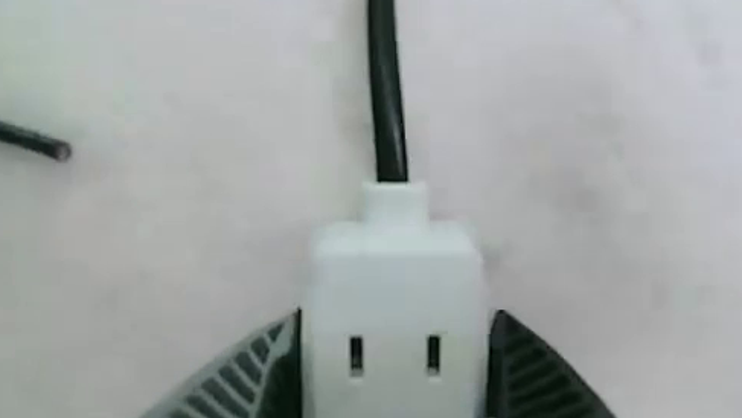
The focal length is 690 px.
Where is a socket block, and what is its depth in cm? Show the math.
Position in the image: (392, 351)
Endpoints: (303, 349), (486, 349)
Apparent size = 486 - 303 = 183 px
True size: about 2.8 cm
Distance = focal length * true size / apparent size = 690 * 2.8 / 183 = 10.6 cm
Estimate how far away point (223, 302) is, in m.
0.127
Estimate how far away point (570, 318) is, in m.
0.127
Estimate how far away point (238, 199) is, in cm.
12.3
